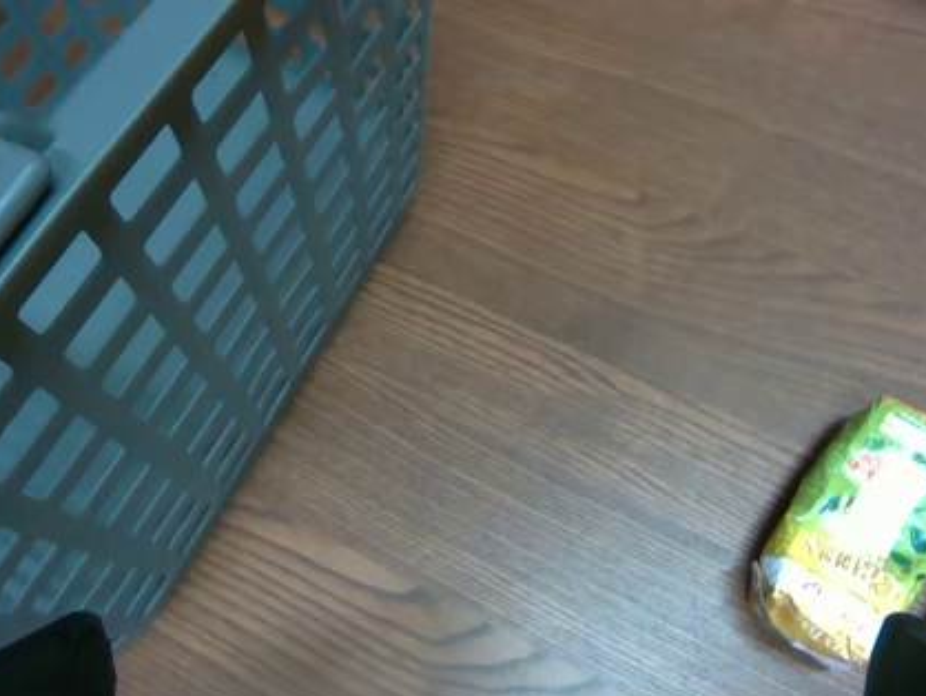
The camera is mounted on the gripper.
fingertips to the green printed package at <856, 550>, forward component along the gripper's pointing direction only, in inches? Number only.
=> 8.3
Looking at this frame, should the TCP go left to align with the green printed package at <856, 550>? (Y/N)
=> N
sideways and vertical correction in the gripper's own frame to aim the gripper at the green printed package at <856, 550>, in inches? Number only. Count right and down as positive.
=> [7.3, 5.8]
